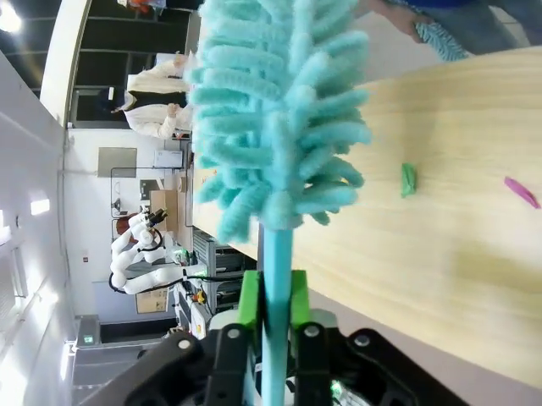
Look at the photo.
<question>Is the green scrap at (409,180) more than 0.39 metres from where the picture was taken?</question>
<answer>No.</answer>
<question>Work out how far the pink scrap at (520,193) is from the green scrap at (409,180). Answer in a sentence.</question>
<answer>The distance is about 0.08 metres.</answer>
<question>So how far away from us is the pink scrap at (520,193) in this picture? Tell me briefly.</question>
<answer>Close to 0.13 metres.</answer>
<question>Looking at this photo, what's the depth of point (61,83)? Tell me briefly.</question>
<answer>Somewhere near 4.39 metres.</answer>
<question>For point (514,339) and point (51,185), whose distance to the camera is larger? Tell me briefly.</question>
<answer>Farther: point (51,185)</answer>
<question>Distance of point (61,83) relative to point (147,303)? Tell me briefly.</question>
<answer>4.42 metres</answer>
<question>Depth reading at point (110,130)? Tell me briefly.</question>
<answer>Approximately 5.54 metres.</answer>
